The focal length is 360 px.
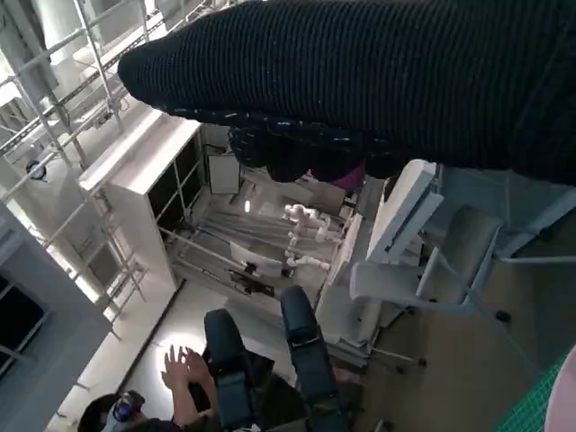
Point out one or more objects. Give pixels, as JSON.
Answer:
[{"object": "white chair", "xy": [463, 250]}, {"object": "dark band", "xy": [378, 81]}]

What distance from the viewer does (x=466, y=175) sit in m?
1.619
